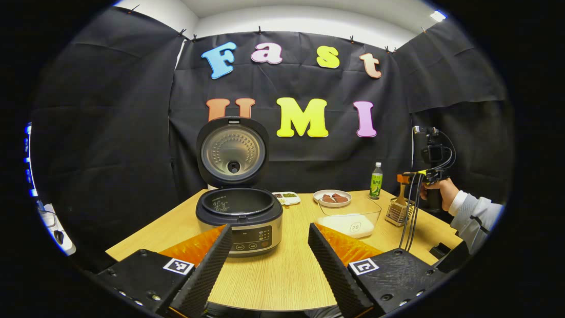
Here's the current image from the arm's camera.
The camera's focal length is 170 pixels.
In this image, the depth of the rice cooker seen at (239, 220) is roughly 13 inches.
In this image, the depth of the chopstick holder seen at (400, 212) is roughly 18 inches.
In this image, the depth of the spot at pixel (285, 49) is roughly 38 inches.
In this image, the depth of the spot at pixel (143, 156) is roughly 28 inches.
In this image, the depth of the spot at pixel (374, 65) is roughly 40 inches.
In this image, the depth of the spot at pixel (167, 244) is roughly 13 inches.
